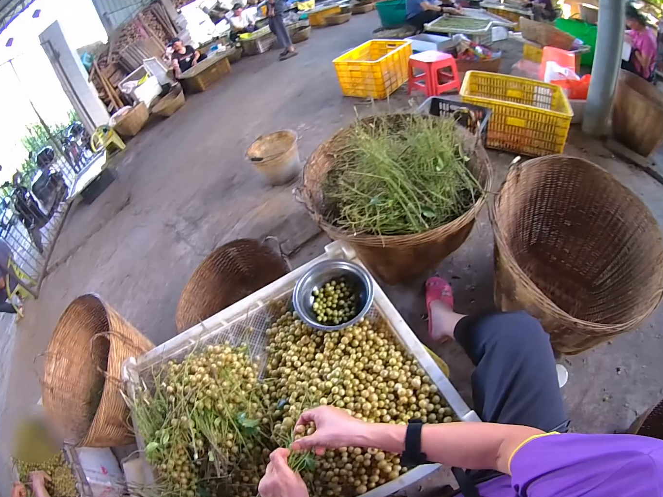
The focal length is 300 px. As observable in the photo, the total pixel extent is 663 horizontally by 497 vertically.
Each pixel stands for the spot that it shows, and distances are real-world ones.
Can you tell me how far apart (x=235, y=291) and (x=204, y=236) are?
480 millimetres

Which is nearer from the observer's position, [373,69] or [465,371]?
[465,371]

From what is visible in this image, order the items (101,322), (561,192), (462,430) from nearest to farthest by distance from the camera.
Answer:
(462,430) → (561,192) → (101,322)

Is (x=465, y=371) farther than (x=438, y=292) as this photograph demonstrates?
No

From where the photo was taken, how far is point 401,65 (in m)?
1.883

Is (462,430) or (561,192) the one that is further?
(561,192)

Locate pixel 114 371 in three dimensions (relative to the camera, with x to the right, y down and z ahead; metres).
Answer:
(-0.663, 0.375, 0.667)

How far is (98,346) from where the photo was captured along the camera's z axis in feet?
3.220

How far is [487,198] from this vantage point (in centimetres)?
69.4

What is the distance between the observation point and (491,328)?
1.772ft

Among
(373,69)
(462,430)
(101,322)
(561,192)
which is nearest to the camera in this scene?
(462,430)

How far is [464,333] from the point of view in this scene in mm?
689

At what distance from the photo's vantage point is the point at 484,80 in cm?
136.6

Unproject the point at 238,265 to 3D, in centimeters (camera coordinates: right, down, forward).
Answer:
(-39.8, 7.2, 122.5)

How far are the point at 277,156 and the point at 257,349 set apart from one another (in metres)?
1.030

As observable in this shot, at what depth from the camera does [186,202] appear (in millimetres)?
1849

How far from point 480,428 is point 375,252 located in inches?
21.99

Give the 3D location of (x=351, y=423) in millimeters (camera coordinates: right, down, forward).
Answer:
(27, 266, 395)

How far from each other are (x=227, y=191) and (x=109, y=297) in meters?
1.101

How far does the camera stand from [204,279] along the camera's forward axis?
1.148 m

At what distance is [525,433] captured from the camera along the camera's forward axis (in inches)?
11.02

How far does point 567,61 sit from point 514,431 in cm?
209.5

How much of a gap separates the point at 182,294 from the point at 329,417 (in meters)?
0.918
